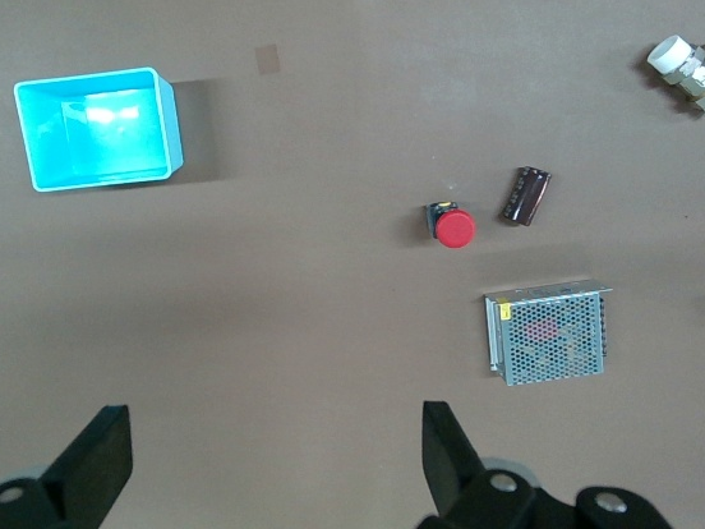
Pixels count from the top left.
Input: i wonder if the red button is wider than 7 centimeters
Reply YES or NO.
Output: NO
